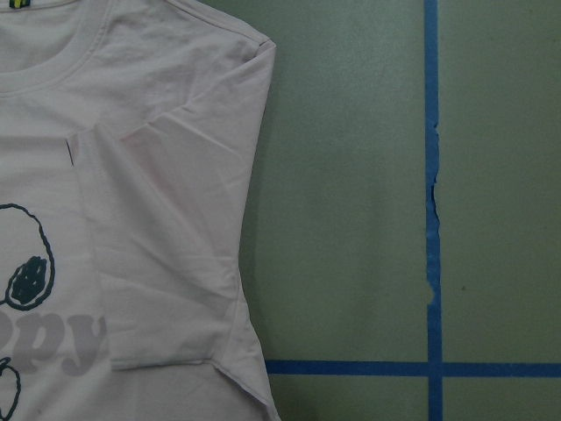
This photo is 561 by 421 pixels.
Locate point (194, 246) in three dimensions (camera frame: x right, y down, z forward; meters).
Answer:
(-0.063, 0.026, 0.290)

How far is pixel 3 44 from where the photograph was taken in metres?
0.315

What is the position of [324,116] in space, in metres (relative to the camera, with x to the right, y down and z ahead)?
(0.032, -0.070, 0.305)

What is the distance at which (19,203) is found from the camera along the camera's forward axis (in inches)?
11.96

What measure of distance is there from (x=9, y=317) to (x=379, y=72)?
1.074 ft

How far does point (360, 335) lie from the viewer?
11.39 inches

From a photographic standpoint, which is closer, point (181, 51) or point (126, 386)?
point (126, 386)

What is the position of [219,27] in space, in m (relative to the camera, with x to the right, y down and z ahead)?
(-0.048, -0.140, 0.312)

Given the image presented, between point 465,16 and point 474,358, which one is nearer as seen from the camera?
point 474,358

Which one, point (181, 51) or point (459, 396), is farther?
point (181, 51)

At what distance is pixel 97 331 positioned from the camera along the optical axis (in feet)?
0.952

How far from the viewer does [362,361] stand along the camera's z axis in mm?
288

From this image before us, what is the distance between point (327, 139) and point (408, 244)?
9.8 centimetres

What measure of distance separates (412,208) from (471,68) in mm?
115

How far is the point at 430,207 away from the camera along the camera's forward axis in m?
0.296

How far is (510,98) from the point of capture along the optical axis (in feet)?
0.989

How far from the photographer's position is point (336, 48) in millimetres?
309

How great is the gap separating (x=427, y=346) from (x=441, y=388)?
0.030 meters

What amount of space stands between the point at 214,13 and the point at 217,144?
0.339 feet

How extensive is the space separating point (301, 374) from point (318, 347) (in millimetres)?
22

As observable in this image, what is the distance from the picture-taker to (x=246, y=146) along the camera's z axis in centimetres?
30.4
